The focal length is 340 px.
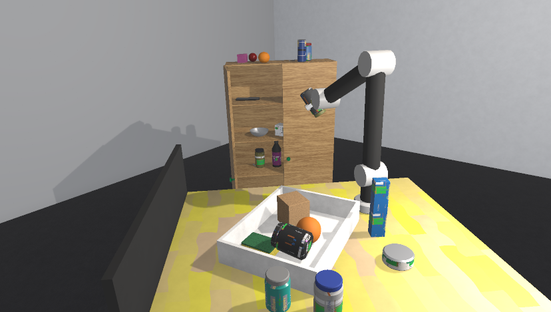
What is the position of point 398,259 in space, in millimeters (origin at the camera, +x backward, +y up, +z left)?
(-918, -280, -333)

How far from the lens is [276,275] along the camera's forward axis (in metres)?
0.779

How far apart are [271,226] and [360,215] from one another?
0.322 meters

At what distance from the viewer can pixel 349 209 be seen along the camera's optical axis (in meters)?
1.163

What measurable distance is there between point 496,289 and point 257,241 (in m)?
0.637

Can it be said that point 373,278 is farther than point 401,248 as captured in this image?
No

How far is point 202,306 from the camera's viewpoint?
32.39 inches

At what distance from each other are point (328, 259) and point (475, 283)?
382mm

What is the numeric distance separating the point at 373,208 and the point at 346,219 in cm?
9.1

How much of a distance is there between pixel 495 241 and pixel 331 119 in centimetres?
145.1

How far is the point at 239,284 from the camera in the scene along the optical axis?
0.891 meters

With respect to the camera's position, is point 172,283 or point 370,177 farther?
point 370,177

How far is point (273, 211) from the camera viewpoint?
4.021 ft

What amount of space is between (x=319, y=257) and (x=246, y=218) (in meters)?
0.253

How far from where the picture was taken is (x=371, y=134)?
1.135 m

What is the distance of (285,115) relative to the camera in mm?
2179

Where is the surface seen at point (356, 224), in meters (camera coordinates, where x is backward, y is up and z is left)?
(-1.146, -0.232, -0.274)

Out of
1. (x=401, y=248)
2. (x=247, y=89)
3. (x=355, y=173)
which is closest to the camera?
(x=401, y=248)

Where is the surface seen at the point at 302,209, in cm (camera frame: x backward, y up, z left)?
(-110.5, -17.6, -8.8)

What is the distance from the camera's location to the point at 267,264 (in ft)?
2.912

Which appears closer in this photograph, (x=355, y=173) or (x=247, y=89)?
(x=355, y=173)

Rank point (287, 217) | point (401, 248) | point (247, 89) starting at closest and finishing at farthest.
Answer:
point (401, 248) < point (287, 217) < point (247, 89)

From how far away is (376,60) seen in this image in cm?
104.7
